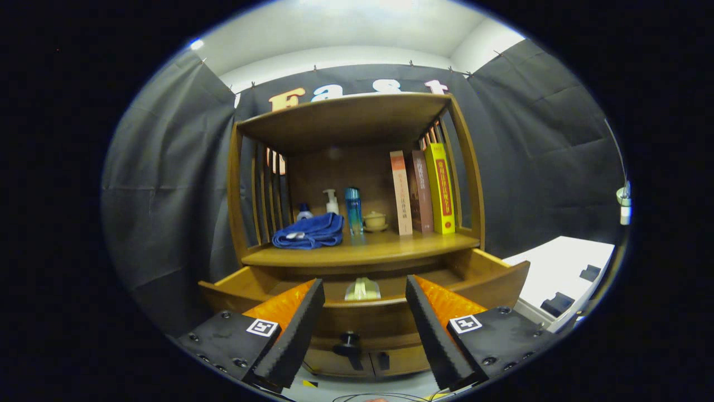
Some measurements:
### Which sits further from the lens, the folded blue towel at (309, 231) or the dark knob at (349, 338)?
the folded blue towel

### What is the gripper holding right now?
Nothing, it looks empty

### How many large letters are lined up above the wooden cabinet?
There are four large letters above the cabinet.

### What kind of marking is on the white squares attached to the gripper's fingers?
Each white square has a black-and-white blocky marker pattern, like a simple square code.

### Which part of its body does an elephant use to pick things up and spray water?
An elephant uses its trunk.

